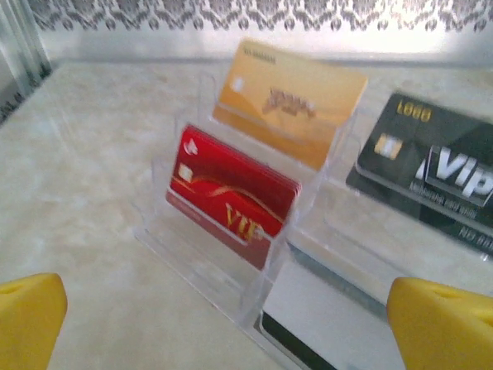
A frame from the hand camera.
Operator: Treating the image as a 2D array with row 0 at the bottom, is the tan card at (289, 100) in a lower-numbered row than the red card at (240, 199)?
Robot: No.
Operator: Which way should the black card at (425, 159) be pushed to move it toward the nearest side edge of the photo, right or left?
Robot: Right.
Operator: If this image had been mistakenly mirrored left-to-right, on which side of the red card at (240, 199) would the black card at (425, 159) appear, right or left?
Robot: Left.
